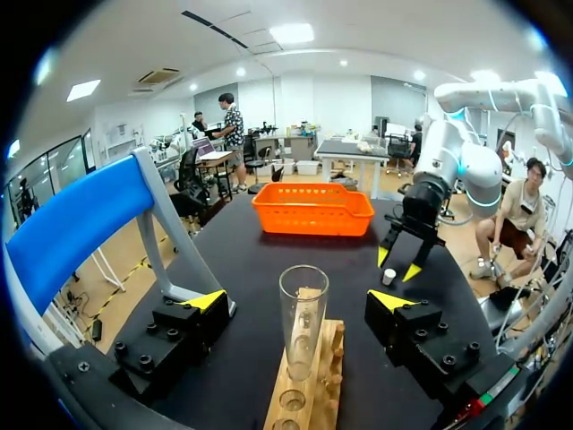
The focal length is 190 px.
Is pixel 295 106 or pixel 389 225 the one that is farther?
pixel 295 106

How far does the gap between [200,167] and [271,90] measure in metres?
4.11

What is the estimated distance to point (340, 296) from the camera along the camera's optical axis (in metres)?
0.30

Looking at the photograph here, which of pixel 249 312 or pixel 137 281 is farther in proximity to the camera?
pixel 137 281

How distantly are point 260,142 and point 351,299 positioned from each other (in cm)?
378.6

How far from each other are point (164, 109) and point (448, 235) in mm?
6577

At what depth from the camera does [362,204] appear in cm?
50.6

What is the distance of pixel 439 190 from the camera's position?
0.892ft

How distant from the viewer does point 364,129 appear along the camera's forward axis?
4425 mm

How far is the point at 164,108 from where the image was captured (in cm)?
356.8

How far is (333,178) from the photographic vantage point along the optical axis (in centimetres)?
250.7

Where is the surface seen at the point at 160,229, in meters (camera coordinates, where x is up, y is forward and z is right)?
(-0.078, 2.071, -1.791)

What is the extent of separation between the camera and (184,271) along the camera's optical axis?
361 millimetres

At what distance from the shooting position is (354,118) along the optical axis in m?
4.32

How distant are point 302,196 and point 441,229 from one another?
210.4cm

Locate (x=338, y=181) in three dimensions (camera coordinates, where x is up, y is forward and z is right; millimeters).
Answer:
(530, 2293, 543)

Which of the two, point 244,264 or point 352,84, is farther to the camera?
point 352,84

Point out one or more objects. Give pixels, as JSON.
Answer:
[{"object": "tube", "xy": [302, 314]}]
